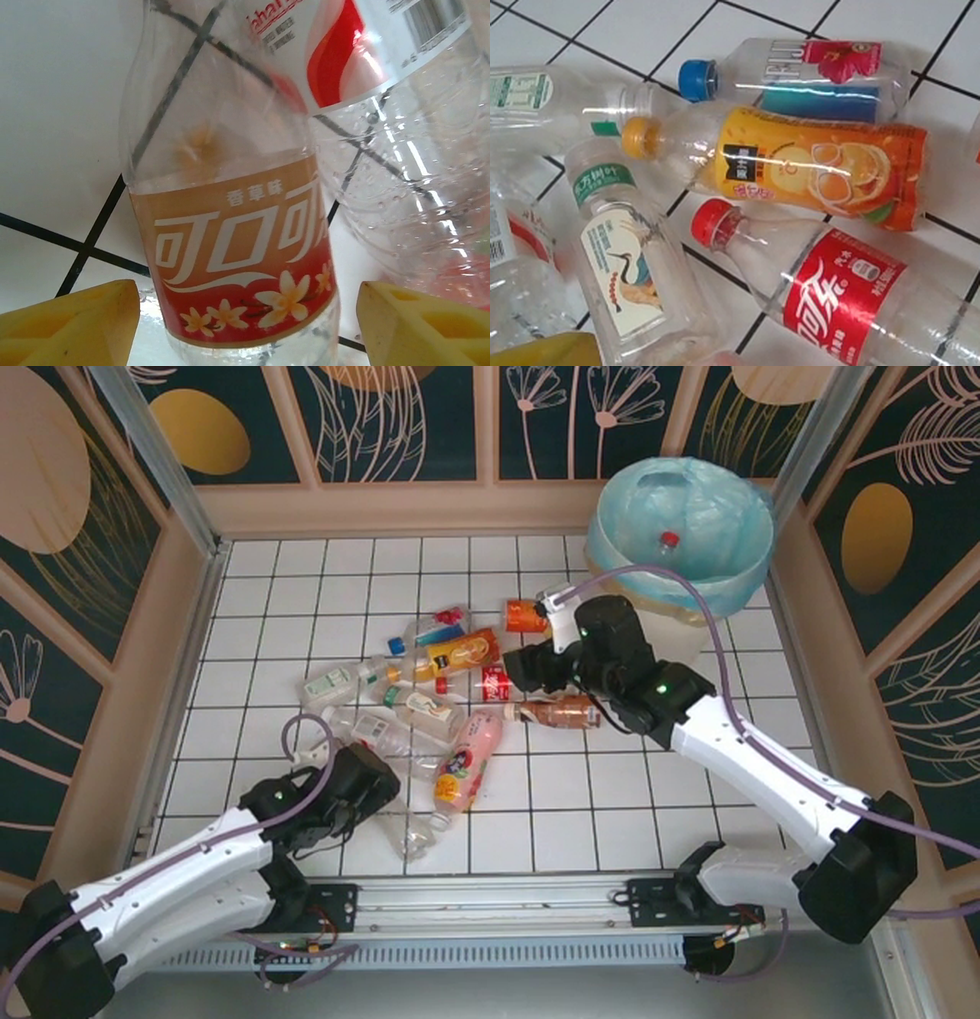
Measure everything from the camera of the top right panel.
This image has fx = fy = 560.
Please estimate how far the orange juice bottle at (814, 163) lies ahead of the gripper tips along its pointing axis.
approximately 0.220 m
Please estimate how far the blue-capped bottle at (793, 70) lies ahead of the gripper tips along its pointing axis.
approximately 0.288 m
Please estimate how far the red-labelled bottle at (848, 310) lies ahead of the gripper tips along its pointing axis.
approximately 0.143 m
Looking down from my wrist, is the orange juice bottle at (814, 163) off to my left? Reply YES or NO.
NO
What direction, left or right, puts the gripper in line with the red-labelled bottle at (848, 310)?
right
